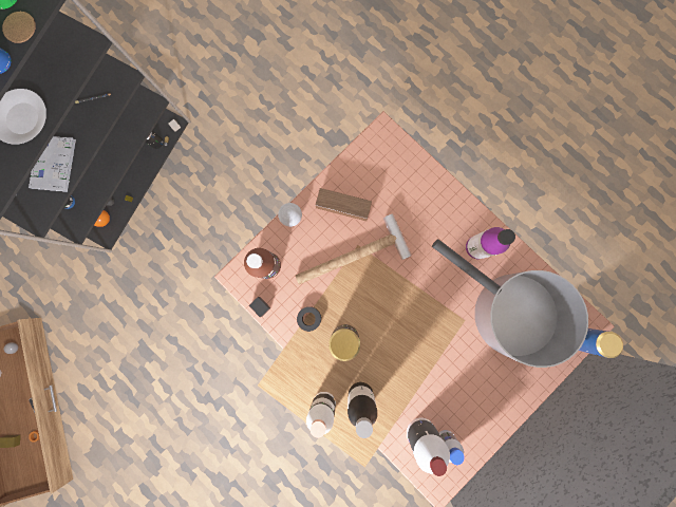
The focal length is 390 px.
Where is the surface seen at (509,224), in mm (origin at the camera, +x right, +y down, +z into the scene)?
(817, -138, 1858)

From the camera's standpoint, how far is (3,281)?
191.0 centimetres

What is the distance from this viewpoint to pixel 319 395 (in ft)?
2.918

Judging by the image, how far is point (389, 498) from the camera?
1754mm

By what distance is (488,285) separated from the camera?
81.7cm

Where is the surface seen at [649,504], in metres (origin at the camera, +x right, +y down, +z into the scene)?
(0.539, 0.434, 0.676)

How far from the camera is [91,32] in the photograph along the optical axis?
132.6 cm

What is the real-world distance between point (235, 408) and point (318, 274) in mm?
1194

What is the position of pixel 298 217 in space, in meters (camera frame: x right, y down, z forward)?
(-0.093, -0.086, 0.919)

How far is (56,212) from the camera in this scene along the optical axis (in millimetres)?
1485

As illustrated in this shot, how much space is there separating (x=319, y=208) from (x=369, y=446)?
1.873 feet

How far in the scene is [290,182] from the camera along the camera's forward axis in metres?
1.913

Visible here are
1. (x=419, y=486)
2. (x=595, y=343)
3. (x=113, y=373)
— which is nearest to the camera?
(x=595, y=343)

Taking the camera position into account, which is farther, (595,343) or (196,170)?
(196,170)

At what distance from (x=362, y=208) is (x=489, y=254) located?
0.984ft

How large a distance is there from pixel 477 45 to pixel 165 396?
2.282 m

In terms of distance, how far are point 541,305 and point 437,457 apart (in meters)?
0.433

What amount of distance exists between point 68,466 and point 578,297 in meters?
2.177

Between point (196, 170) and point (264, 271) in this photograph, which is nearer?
point (264, 271)

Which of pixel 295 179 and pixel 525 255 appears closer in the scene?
pixel 525 255

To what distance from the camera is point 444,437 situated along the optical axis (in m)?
0.864

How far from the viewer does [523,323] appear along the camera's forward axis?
36.11 inches

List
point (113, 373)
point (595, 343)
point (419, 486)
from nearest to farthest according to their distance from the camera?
1. point (595, 343)
2. point (419, 486)
3. point (113, 373)
